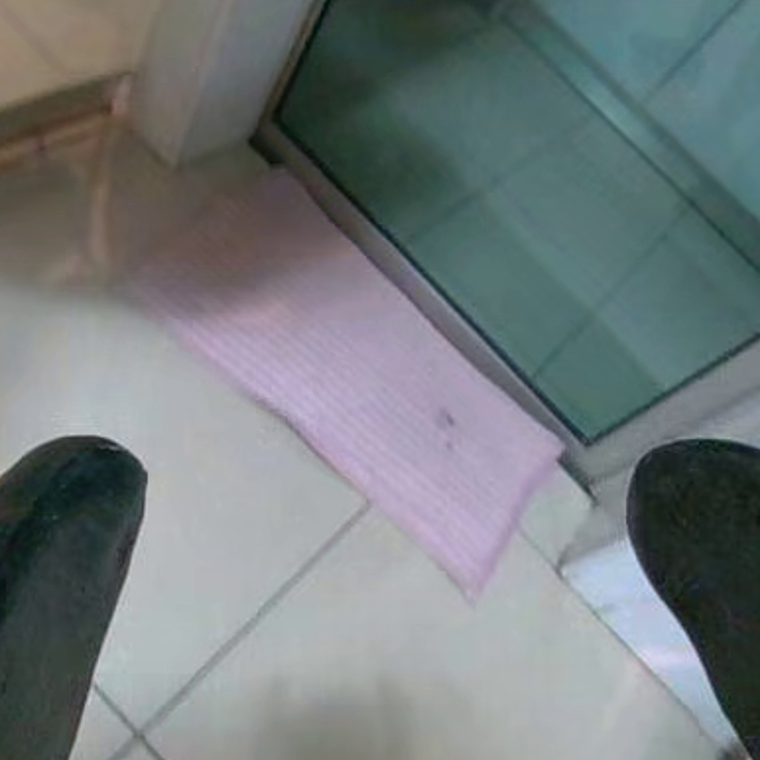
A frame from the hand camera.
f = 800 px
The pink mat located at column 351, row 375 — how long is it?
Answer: ~54.5 cm
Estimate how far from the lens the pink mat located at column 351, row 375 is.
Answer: ~98.4 cm
